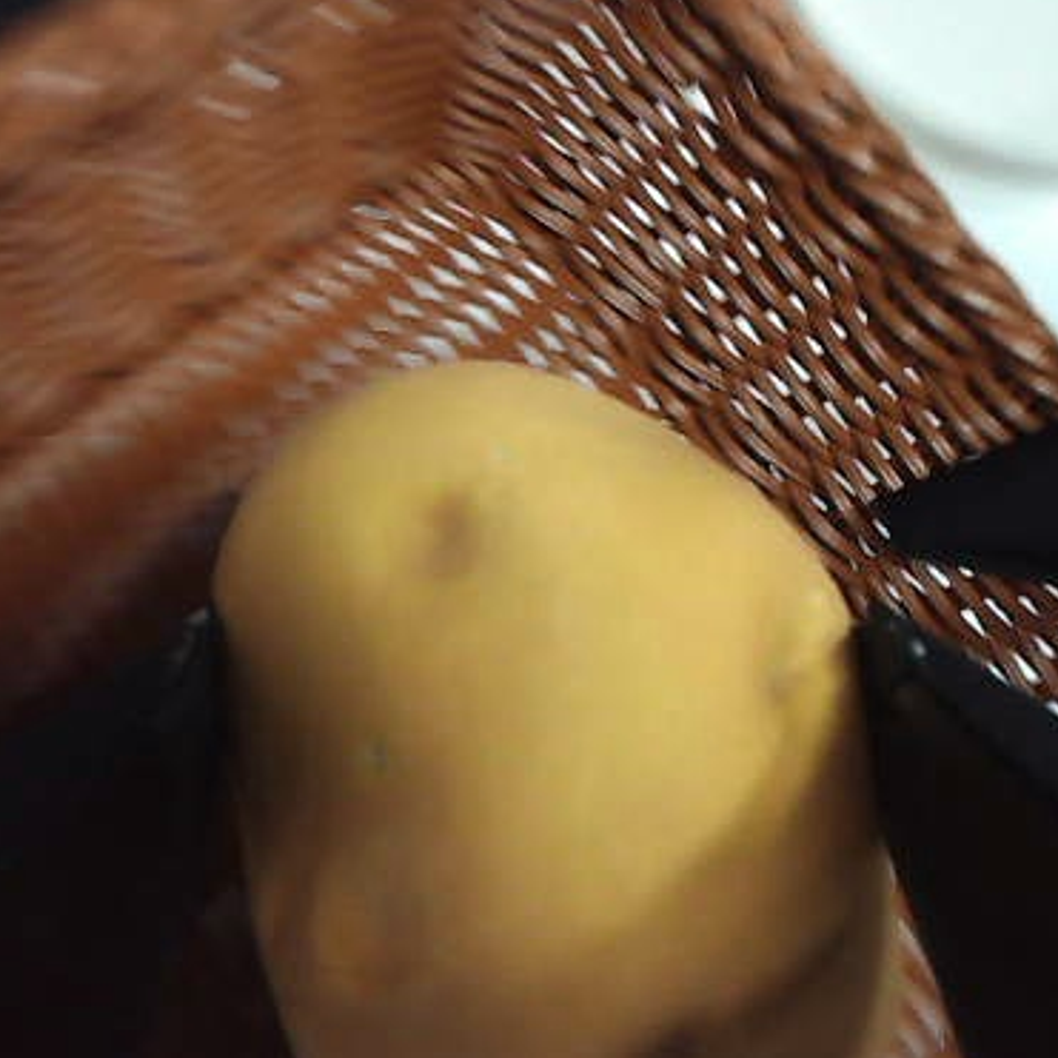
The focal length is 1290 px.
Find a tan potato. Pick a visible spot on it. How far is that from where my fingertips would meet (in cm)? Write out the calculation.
Where the fingertips would meet: at (545, 654), depth: about 13.3 cm
Tan potato: at (540, 705), depth: about 10.8 cm
Forward = object depth - fingertip depth = 10.8 - 13.3 = -2.5 cm
Right of the fingertips: about 0.0 cm
Down from the fingertips: about -0.1 cm
Straight-line distance = sqrt(forward^2 + right^2 + down^2) = sqrt((-2.5)^2 + 0.0^2 + (-0.1)^2) = 2.5 cm
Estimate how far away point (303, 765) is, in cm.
11.4
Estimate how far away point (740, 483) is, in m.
0.136
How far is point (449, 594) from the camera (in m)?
0.113
